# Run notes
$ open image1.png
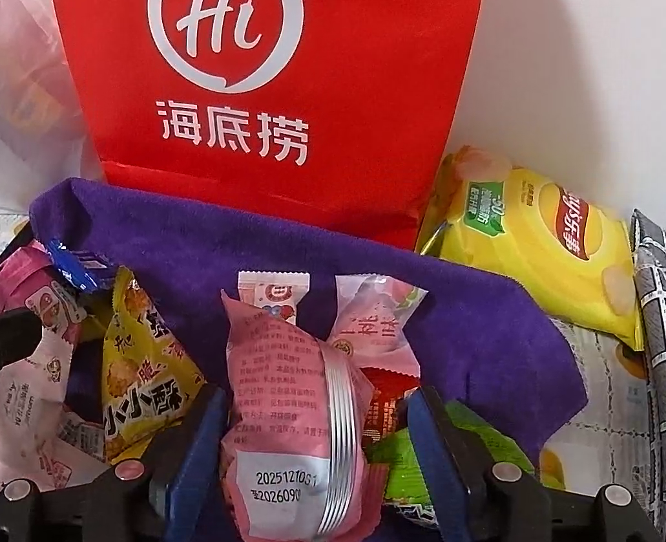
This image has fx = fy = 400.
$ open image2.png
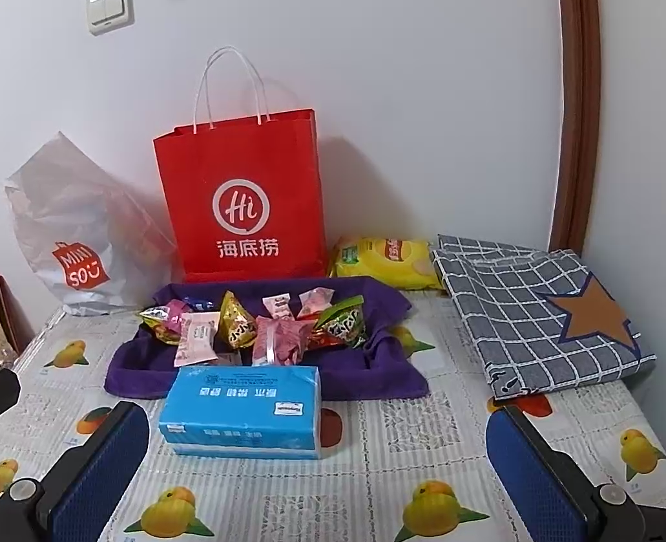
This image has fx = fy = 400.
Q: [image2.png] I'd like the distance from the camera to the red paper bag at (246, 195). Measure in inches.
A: About 21.6 inches.
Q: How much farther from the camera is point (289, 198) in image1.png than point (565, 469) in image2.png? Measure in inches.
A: 5.9 inches.
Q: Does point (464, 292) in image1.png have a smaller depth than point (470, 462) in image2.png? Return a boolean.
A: True
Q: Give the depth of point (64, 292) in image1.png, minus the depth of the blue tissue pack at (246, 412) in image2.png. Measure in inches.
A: -6.7 inches.
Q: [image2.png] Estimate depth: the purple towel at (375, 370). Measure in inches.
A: About 16.6 inches.
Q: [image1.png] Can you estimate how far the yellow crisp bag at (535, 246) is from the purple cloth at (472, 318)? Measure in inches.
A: About 2.7 inches.
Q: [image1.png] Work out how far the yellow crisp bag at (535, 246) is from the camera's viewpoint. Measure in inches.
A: About 9.1 inches.
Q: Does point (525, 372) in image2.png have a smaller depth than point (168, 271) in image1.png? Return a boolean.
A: False
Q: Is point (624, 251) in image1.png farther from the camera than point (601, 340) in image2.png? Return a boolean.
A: False
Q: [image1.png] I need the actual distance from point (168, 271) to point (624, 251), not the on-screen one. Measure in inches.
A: About 13.0 inches.
